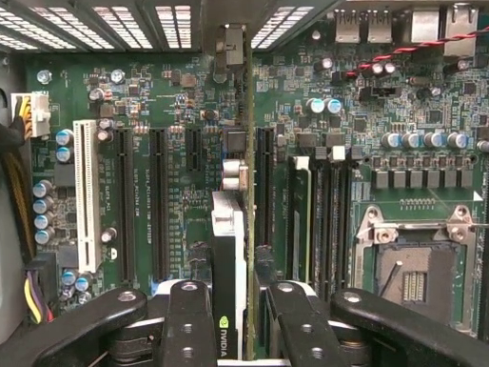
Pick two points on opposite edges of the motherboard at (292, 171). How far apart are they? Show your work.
Physical size ≈ 27.6 cm
Endpoints: (30, 156), (488, 183)
Apparent size = √((488 - 30)² + (183 - 156)²) = 459 px
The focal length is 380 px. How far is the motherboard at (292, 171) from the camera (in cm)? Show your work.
Depth = focal length · physical size / apparent size = 380 · 27.6 / 459 = 22.8 cm
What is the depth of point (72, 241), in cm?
22.2
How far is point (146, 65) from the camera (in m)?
0.215
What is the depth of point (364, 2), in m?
0.186
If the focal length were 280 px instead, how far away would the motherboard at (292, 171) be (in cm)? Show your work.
Depth = focal length · physical size / apparent size = 280 · 27.6 / 459 = 16.8 cm
